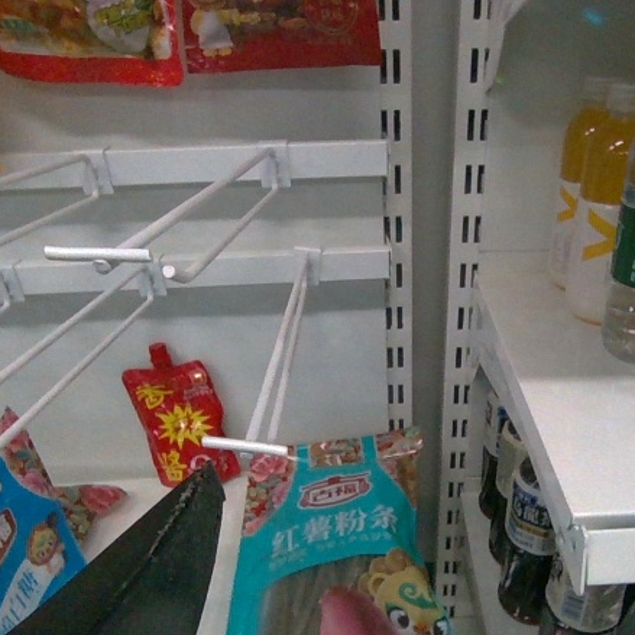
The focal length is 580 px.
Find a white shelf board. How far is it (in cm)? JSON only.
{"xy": [618, 449], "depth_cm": 35.0}
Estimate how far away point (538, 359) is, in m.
0.447
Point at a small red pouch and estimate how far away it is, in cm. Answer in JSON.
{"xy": [178, 405], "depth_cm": 63.1}
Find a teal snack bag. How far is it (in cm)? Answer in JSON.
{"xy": [336, 606], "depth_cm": 47.3}
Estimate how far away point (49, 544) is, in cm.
44.2
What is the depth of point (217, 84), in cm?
48.3
